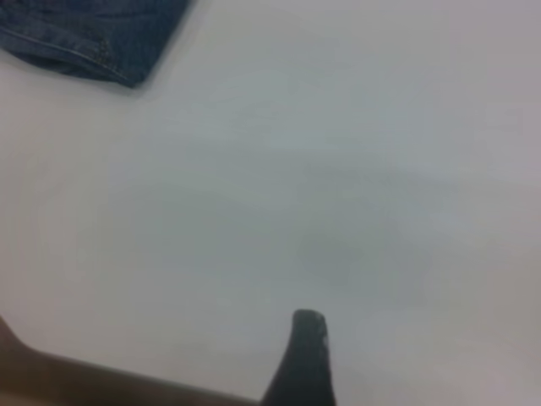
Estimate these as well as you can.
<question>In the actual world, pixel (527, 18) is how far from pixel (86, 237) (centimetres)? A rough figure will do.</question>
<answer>48 centimetres</answer>
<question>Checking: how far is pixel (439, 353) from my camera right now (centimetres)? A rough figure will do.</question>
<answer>38 centimetres</answer>
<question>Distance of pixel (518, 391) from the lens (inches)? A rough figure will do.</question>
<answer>15 inches</answer>
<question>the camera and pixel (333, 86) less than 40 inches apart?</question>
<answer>yes</answer>
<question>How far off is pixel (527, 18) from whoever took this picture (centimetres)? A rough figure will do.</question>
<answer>53 centimetres</answer>
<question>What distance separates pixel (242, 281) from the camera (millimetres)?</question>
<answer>408 millimetres</answer>
